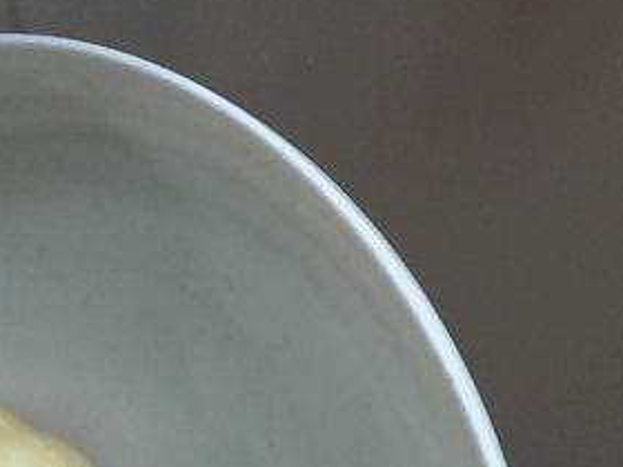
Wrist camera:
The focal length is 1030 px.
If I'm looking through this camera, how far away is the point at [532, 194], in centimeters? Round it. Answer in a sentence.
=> Along the camera's viewing axis, the point at [532, 194] is 39 centimeters out.
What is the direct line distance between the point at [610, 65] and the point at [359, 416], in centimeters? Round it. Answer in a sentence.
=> Measured point to point, the point at [610, 65] and the point at [359, 416] are 23 centimeters apart.
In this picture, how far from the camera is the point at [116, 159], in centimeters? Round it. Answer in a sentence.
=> Along the camera's viewing axis, the point at [116, 159] is 20 centimeters out.
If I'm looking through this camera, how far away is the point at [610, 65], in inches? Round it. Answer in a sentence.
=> The estimated depth of the point at [610, 65] from the camera is 15 inches.
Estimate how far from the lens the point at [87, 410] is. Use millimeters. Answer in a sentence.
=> The estimated depth of the point at [87, 410] from the camera is 218 millimeters.
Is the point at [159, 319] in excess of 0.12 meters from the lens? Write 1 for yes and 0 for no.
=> 1
